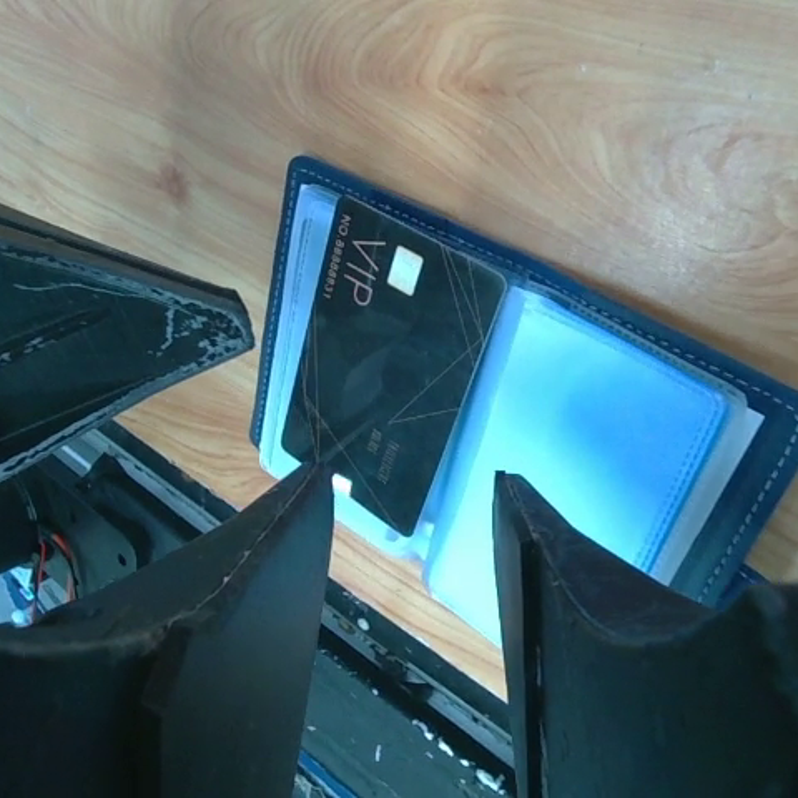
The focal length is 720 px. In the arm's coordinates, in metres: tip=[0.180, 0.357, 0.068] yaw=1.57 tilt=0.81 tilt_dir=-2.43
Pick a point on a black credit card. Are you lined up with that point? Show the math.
Black credit card: pixel (408, 298)
Spot straight below the gripper: (506, 427)
Error right in the picture: about -0.031 m
Error up in the picture: about 0.030 m
Picture right, in the arm's axes = (cos(yaw), sin(yaw)) = (cos(1.57), sin(1.57)) = (0.001, 1.000)
Picture up, in the arm's axes = (-sin(yaw), cos(yaw)) = (-1.000, 0.001)
Move = error right * picture right + error up * picture up = -0.031 * (0.001, 1.000) + 0.030 * (-1.000, 0.001) = (-0.030, -0.031) m
Goal = tip + move = (0.180, 0.357) + (-0.030, -0.031) = (0.150, 0.326) m
Distance to move = sqrt((-0.030)^2 + (-0.031)^2) = 0.043 m
Lined up (within 0.02 m)? 0.043 >= 0.02, so no
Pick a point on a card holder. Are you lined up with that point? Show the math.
Card holder: pixel (677, 453)
Spot straight below the gripper: (506, 427)
Error right in the picture: about 0.044 m
Error up in the picture: about 0.004 m
Picture right, in the arm's axes = (cos(yaw), sin(yaw)) = (cos(1.57), sin(1.57)) = (0.001, 1.000)
Picture up, in the arm's axes = (-sin(yaw), cos(yaw)) = (-1.000, 0.001)
Move = error right * picture right + error up * picture up = 0.044 * (0.001, 1.000) + 0.004 * (-1.000, 0.001) = (-0.004, 0.044) m
Goal = tip + move = (0.180, 0.357) + (-0.004, 0.044) = (0.176, 0.401) m
Distance to move = sqrt((-0.004)^2 + 0.044^2) = 0.044 m
Lined up (within 0.02 m)? 0.044 >= 0.02, so no
